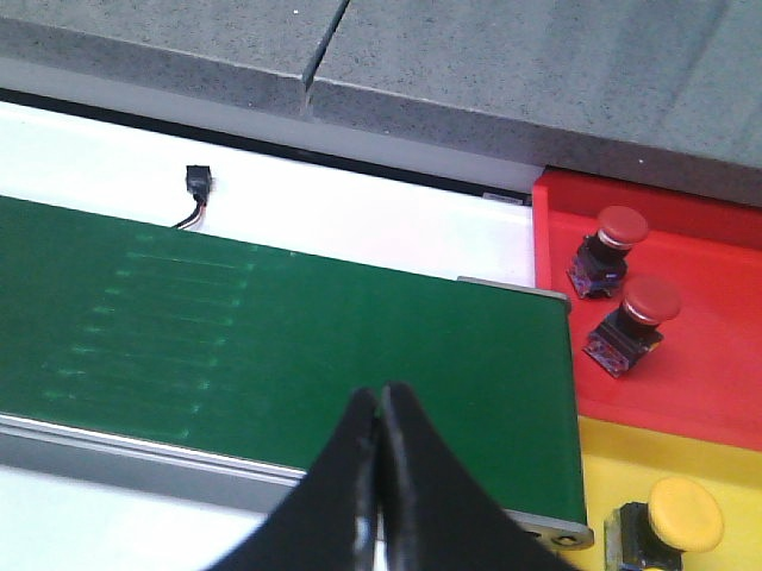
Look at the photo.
Suppose the yellow button at 684,512 moved straight down the image without any sideways drift. Would it end up in the right half of the frame? -> Yes
If a curtain were drawn across the photo starting from the right edge, would the red button at 651,297 be hidden before the centre is? -> Yes
